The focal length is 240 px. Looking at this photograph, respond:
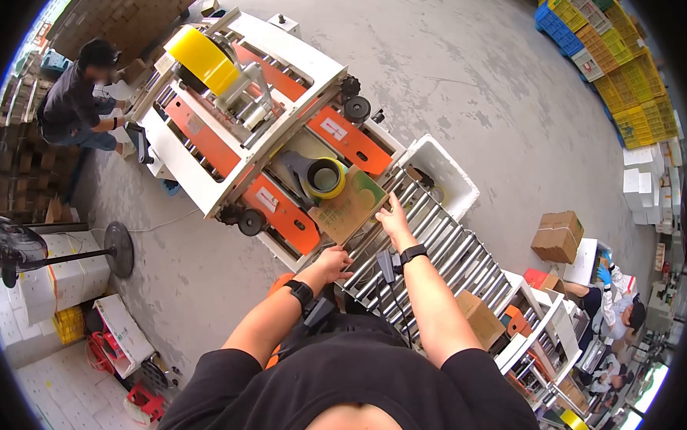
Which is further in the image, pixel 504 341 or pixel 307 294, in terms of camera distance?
pixel 504 341

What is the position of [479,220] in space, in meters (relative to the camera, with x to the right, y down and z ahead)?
(0.810, 0.031, 1.249)

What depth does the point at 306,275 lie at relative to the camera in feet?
1.495

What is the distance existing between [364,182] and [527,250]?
4.337 feet

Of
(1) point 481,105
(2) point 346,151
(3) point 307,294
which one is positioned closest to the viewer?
(3) point 307,294

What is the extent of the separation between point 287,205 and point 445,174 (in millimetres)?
803

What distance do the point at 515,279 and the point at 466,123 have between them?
97.2cm

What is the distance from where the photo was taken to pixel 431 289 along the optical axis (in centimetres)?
36.6

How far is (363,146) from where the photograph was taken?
25.95 inches

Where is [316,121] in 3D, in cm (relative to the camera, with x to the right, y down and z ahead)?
(-7.8, -27.4, 65.2)

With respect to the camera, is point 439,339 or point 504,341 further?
point 504,341

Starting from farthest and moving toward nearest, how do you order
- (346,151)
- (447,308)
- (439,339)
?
1. (346,151)
2. (447,308)
3. (439,339)

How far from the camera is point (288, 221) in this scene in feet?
2.173

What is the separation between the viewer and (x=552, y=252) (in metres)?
0.978

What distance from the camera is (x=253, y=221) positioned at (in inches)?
24.76

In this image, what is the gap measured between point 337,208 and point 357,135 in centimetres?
22.3

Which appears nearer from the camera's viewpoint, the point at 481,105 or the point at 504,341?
the point at 504,341

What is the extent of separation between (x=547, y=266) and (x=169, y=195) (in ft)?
8.648

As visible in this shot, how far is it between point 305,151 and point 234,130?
23.7cm

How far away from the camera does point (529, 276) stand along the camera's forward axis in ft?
3.771

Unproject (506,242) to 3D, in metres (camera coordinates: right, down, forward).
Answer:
(1.032, 0.169, 1.232)

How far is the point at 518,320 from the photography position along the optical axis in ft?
2.087

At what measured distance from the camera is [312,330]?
401mm
